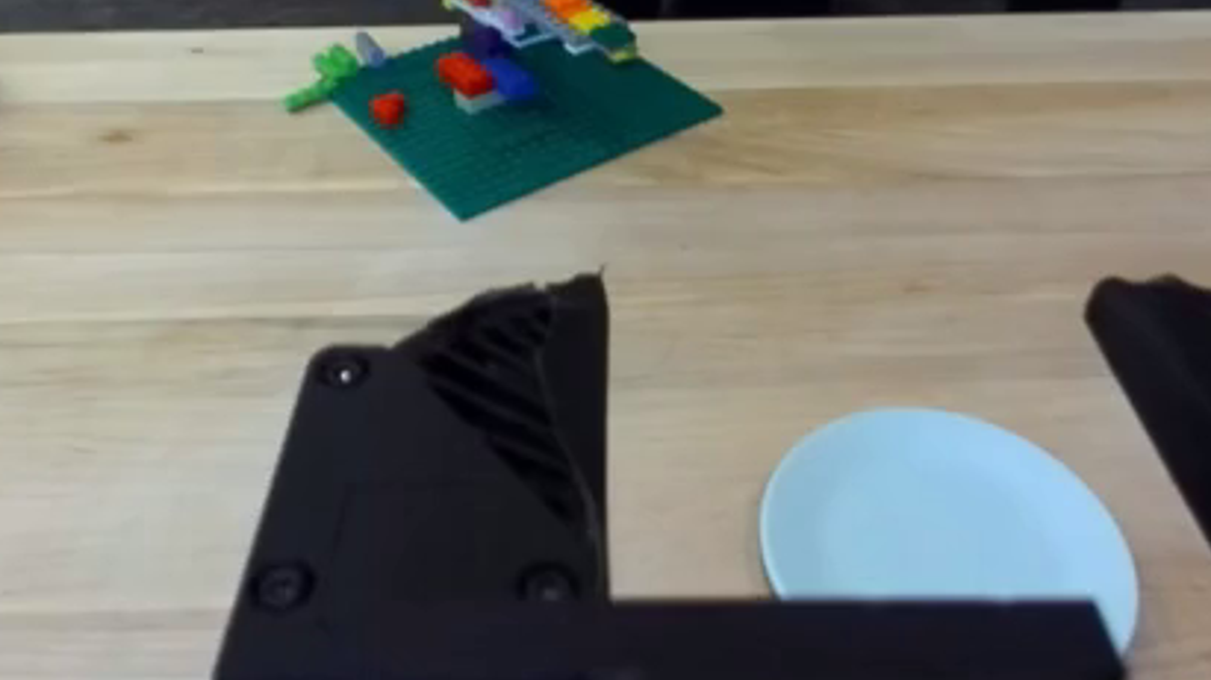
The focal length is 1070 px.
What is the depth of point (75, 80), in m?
0.613
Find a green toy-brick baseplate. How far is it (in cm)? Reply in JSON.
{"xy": [487, 157], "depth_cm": 53.8}
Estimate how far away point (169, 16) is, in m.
2.740
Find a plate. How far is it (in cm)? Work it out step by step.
Position in the image: (920, 507)
Opposite edges: (766, 488), (1127, 547)
Apparent span = √((1127 - 766)² + (547 - 488)²) = 366 px
Real span ≈ 11.3 cm
Depth = focal length × real span / apparent span = 1070 × 11.3 / 366 = 33.0 cm
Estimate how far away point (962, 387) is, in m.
0.406
